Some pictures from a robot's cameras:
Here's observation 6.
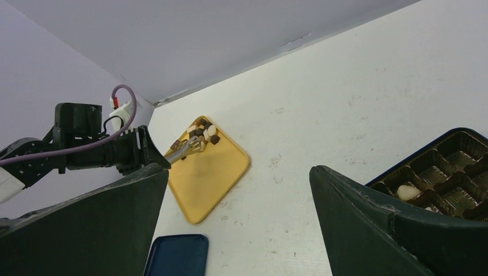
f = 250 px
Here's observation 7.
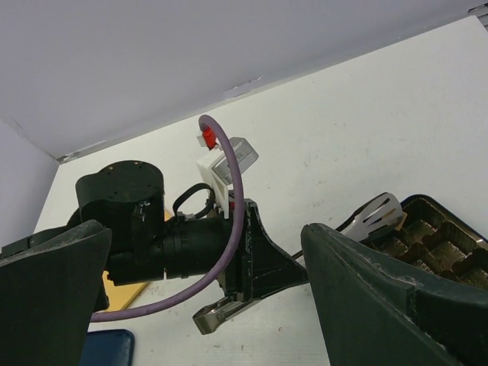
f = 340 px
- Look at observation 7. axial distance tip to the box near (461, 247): 12.4 cm.
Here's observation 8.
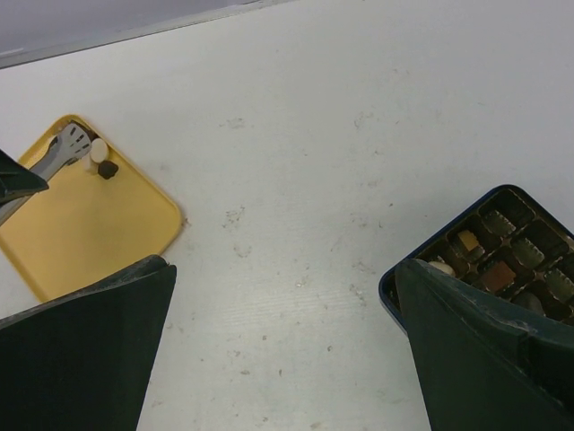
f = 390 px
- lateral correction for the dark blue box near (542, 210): Right.
